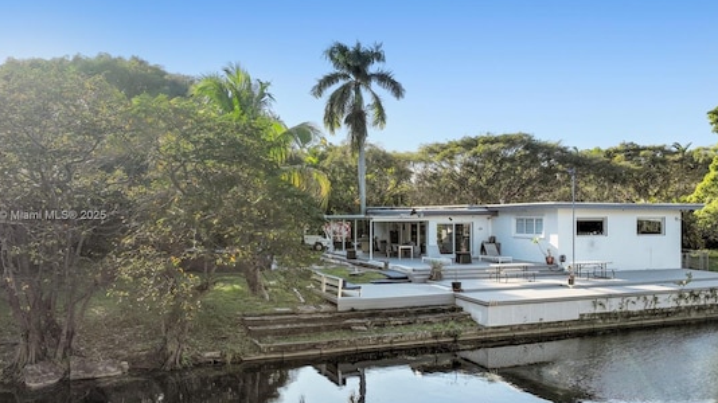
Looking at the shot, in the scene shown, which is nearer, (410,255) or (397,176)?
(410,255)

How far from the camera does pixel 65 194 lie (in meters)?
8.86

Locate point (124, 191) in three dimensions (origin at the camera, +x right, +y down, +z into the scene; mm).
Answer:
(-4414, -184, 9280)

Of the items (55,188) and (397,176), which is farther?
(397,176)

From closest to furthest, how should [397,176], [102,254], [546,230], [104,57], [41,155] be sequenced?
[41,155]
[102,254]
[546,230]
[104,57]
[397,176]

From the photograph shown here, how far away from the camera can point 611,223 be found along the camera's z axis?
62.3ft

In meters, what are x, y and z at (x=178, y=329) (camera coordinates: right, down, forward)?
(-3.75, 2.67, 10.12)

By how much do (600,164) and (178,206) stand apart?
3133 cm

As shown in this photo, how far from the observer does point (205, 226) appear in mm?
8992

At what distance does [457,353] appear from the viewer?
11.1 metres

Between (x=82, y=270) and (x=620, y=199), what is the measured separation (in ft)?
116

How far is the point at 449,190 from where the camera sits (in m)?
34.3

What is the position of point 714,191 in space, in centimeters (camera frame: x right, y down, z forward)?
(1661, -46, 2268)

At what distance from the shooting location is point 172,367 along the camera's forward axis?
9.82 m

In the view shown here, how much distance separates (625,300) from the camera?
1379 centimetres

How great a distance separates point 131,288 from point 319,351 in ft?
13.7

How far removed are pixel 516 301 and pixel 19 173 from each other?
1123 cm

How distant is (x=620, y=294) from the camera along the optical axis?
13.8m

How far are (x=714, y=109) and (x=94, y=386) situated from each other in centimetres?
2380

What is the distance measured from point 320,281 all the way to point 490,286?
5.25m

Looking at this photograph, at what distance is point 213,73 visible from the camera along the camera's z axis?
17.6 meters

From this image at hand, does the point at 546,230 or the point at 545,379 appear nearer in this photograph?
the point at 545,379

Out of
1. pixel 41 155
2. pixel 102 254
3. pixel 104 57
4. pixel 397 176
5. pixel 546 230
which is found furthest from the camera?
pixel 397 176
